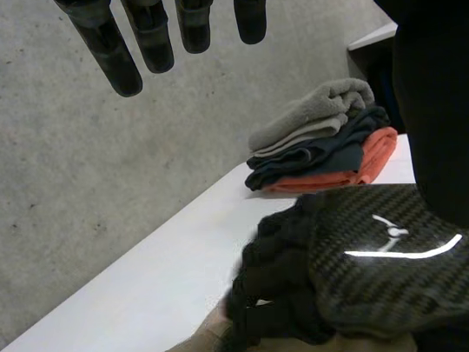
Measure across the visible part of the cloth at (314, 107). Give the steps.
Actual size: about 21.4 cm
Opposite edges: (257, 130), (369, 86)
Size in pixels = sqrt((369 - 257)^2 + (130 - 86)^2) = 120 px
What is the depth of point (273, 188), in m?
0.653
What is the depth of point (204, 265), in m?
0.508
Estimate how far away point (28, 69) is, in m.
0.573
